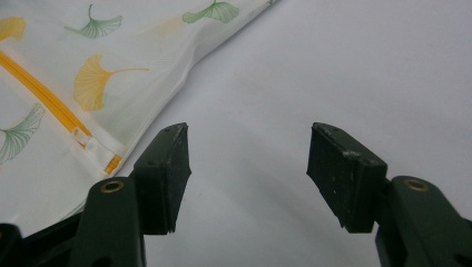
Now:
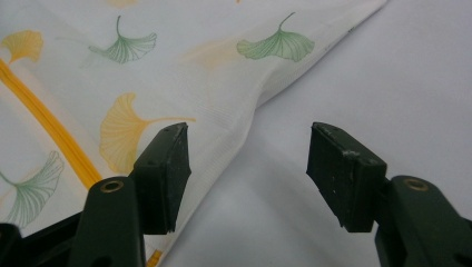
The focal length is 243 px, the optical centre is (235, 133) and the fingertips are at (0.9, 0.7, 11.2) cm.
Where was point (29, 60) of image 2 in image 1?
[14, 39]
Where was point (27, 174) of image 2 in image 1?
[14, 122]
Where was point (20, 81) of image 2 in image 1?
[6, 56]
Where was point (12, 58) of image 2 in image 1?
[0, 38]
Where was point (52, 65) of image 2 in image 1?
[34, 41]
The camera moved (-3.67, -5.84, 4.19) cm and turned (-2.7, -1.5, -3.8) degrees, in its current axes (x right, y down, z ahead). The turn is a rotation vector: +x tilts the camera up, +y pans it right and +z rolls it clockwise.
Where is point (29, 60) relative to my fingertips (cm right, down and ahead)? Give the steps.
In image 1: (14, 39)
Lens distortion: small
Without the rotation = (14, 39) rotated by (2.7, 1.5, 3.8) degrees = (28, 14)
Parallax in y = 14 - 60 = -46 px
Pixels from centre = 14 - 133 = -119 px
Depth = (focal length * move down - pixels from centre * move ahead) / parallax = (243 * (-5.84) - (-119) * 4.19) / (-46) = (-1419.12 - (-498.61)) / (-46) = -920.51 / (-46) = 20.0 cm
Right of the camera: about -17.2 cm
Down from the camera: about -6.1 cm
From the fingertips = (right, down, depth) - fingertips = (-17.2, -6.1, 20.0) - (0.9, 0.7, 11.2) = (-18.1, -6.8, 8.8) cm
Would the fingertips close on that exact spot? no
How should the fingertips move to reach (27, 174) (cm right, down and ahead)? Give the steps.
In image 1: (14, 122)
Lens distortion: small
Without the rotation = (14, 122) rotated by (2.7, 1.5, 3.8) degrees = (26, 97)
Parallax in y = 97 - 174 = -77 px
Pixels from centre = 97 - 133 = -36 px
Depth = (focal length * move down - pixels from centre * move ahead) / parallax = (243 * (-5.84) - (-36) * 4.19) / (-77) = (-1419.12 - (-150.84)) / (-77) = -1268.28 / (-77) = 16.5 cm
Right of the camera: about -14.3 cm
Down from the camera: about 2.8 cm
From the fingertips = (right, down, depth) - fingertips = (-14.3, 2.8, 16.5) - (0.9, 0.7, 11.2) = (-15.2, 2.1, 5.3) cm
Would the fingertips close on that exact spot? no
